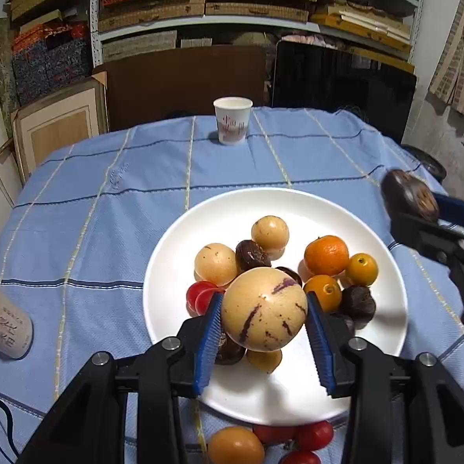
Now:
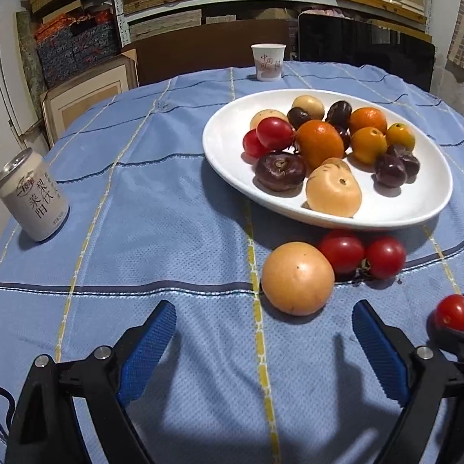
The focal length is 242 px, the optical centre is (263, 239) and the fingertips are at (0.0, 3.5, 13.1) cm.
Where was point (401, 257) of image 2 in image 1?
[328, 438]
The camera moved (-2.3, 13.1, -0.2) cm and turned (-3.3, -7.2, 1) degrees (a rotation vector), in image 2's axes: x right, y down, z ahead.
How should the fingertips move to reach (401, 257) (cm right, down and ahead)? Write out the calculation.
Match in image 1: (328, 438)
Lens distortion: too large to triangulate
Estimated depth: about 14.1 cm
Right of the camera: about 9.1 cm
Down from the camera: about 1.2 cm
From the fingertips = (right, down, depth) - fingertips = (9.1, 1.2, 14.1) - (0.0, 3.5, 13.1) = (9.1, -2.3, 1.0) cm
Between the fingers? no
